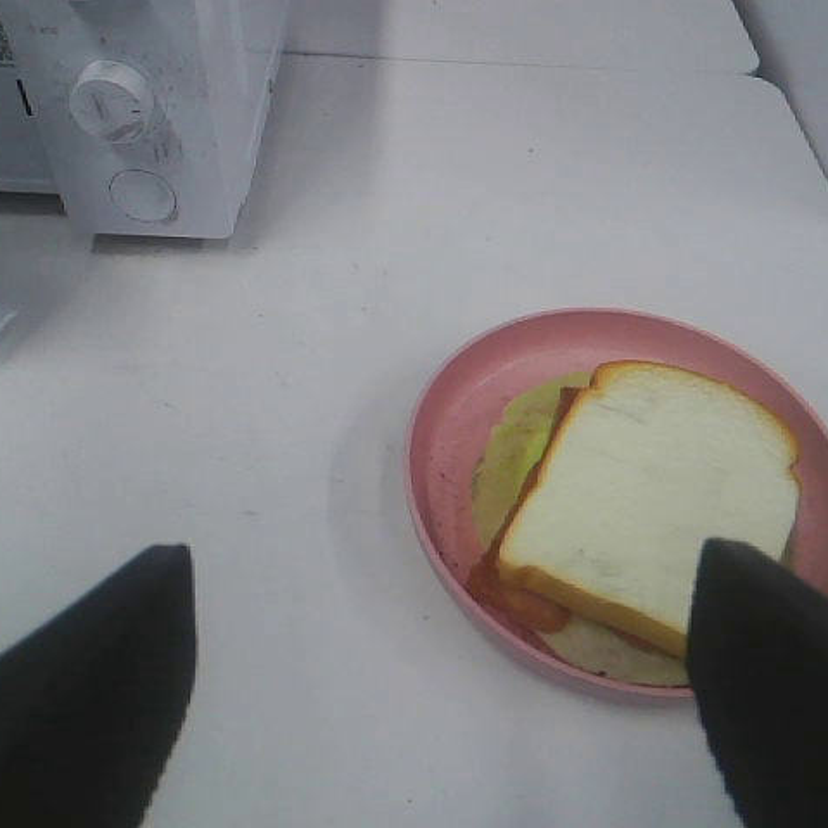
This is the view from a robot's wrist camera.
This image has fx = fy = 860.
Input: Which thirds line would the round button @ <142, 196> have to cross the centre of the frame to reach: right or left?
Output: Right.
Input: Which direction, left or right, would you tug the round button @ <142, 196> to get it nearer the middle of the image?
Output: Right.
